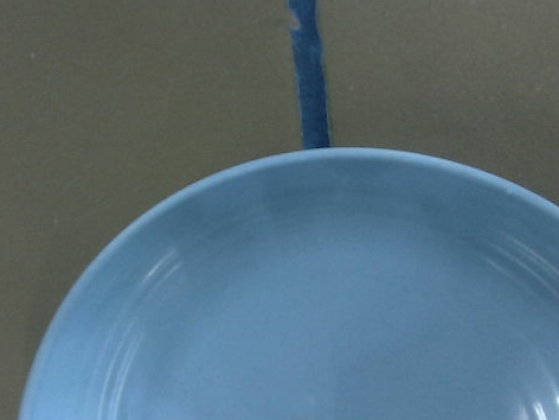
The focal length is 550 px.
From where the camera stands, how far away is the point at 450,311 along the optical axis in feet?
0.56

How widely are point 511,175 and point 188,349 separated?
4.54 inches

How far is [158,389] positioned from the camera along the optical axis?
7.13 inches

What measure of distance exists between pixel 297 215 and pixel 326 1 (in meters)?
0.07

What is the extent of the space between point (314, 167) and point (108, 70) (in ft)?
0.28

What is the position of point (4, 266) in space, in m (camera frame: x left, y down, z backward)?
(0.099, 0.020, -0.195)

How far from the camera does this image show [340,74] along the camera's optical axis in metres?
0.18

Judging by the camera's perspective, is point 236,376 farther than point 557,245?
Yes

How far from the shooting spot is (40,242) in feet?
0.63

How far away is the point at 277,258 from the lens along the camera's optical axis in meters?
0.17

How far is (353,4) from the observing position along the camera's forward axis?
6.86 inches

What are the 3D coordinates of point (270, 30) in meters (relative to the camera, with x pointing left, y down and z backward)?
(0.003, -0.059, -0.178)

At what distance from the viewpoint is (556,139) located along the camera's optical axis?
0.17m

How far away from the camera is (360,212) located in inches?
6.62

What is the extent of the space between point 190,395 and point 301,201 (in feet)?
0.24

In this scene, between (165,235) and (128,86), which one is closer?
(165,235)

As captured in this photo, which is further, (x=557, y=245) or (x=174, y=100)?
(x=174, y=100)

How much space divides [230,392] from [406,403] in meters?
0.06

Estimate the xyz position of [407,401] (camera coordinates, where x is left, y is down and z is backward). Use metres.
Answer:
(-0.039, 0.059, -0.173)

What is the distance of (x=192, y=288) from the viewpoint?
0.581 ft

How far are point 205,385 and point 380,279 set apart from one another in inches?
2.62
